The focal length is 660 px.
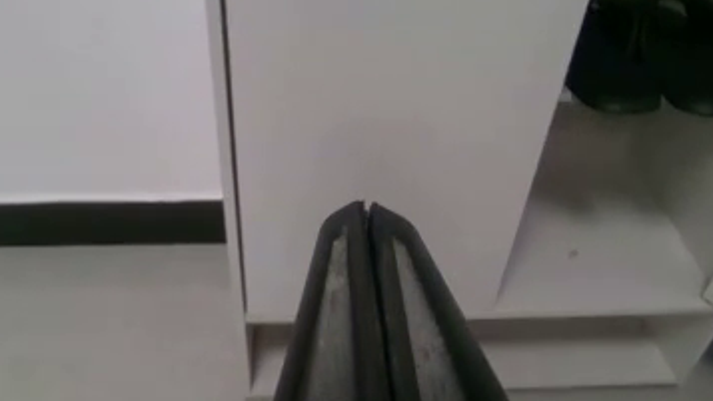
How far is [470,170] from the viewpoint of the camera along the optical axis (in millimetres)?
504

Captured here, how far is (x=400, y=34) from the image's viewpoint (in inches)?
16.74

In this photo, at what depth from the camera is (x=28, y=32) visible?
0.659 metres

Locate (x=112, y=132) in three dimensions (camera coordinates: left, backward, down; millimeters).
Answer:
(280, -739, -77)

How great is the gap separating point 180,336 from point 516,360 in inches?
14.93

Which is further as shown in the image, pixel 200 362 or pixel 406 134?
pixel 200 362

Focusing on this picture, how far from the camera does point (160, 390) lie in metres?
0.676

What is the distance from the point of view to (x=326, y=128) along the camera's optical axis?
45.9cm

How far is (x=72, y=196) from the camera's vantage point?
2.570 ft

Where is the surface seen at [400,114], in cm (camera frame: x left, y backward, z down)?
(-3.0, -46.2, -5.9)

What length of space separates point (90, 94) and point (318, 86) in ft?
1.247

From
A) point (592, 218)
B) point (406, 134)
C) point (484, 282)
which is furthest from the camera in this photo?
point (592, 218)

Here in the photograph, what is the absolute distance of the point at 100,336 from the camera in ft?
2.369

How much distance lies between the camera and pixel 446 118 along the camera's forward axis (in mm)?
471

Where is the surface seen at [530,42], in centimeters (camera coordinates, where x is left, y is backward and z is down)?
(-11.3, -44.5, -10.3)

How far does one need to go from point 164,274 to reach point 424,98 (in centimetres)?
47.1

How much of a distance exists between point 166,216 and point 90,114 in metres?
0.155

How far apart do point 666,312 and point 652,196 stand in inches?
6.61

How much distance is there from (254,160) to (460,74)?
0.153m

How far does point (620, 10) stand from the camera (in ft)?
2.038

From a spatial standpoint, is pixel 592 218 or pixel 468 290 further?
pixel 592 218

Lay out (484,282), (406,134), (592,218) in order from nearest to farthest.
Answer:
1. (406,134)
2. (484,282)
3. (592,218)

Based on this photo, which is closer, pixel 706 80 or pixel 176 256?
pixel 706 80
